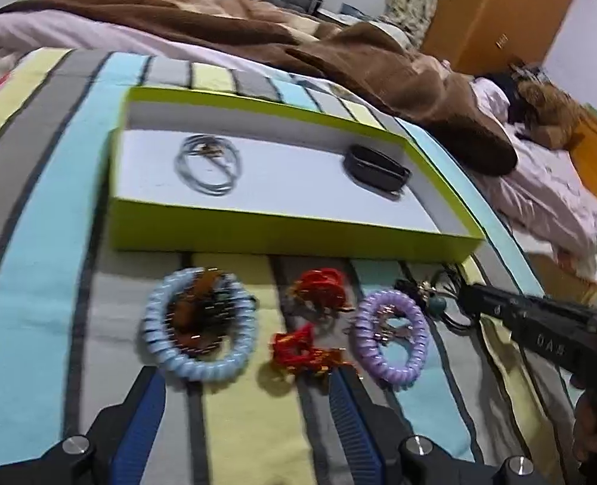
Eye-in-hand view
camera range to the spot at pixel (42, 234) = 16 centimetres
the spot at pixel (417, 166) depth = 36 centimetres
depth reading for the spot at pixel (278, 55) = 68 centimetres
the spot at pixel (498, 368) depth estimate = 23 centimetres
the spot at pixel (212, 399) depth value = 14 centimetres
